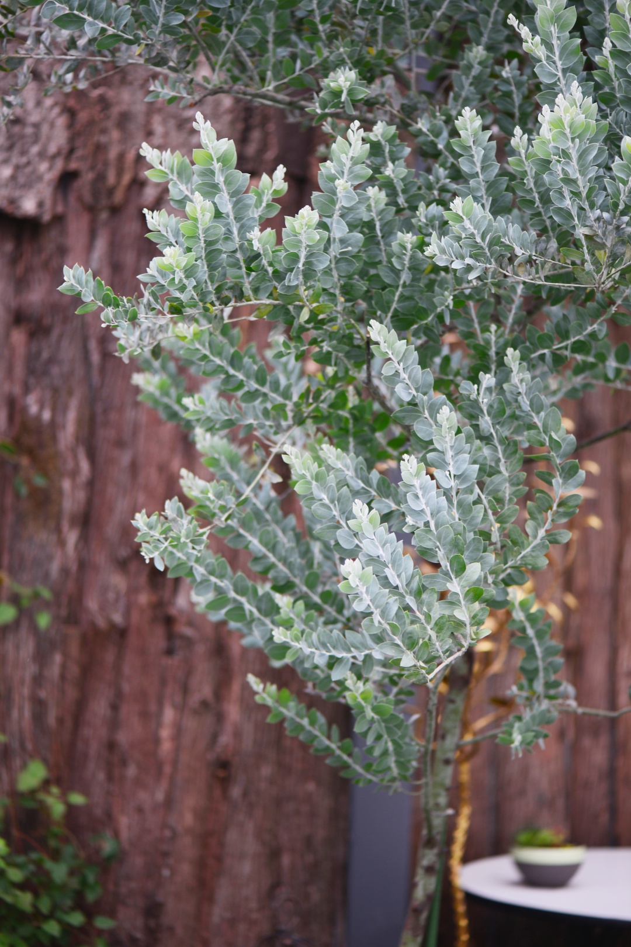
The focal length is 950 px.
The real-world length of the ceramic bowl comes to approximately 0.13 meters.
